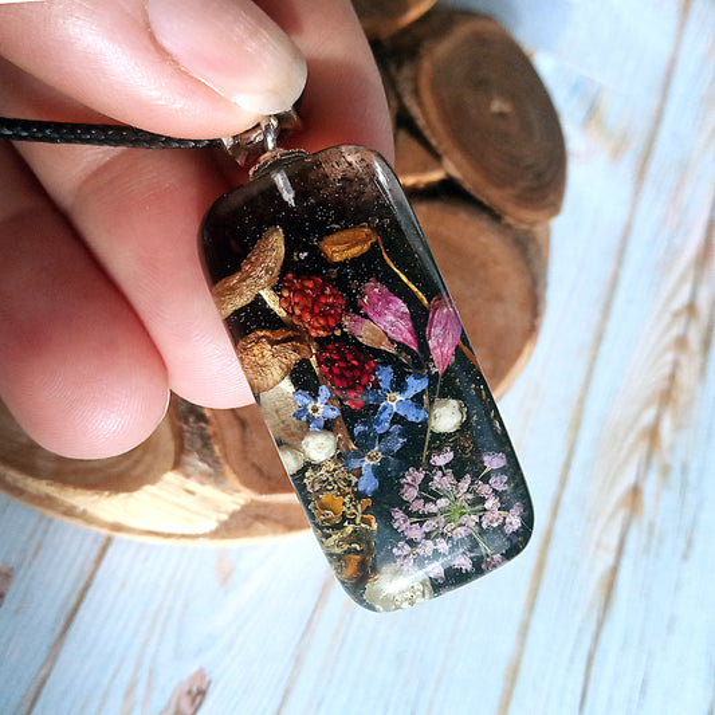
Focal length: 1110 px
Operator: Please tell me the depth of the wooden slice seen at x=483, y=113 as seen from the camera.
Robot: 135 millimeters
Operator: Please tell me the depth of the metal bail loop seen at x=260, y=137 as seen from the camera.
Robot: 112 millimeters
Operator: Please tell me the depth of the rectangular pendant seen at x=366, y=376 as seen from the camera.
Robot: 104 millimeters
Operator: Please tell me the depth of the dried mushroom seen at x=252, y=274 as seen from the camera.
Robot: 104 millimeters
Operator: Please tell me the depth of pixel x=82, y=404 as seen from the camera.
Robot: 118 millimeters
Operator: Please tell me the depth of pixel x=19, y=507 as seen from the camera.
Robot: 132 millimeters
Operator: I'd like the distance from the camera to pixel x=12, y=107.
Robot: 120 millimeters
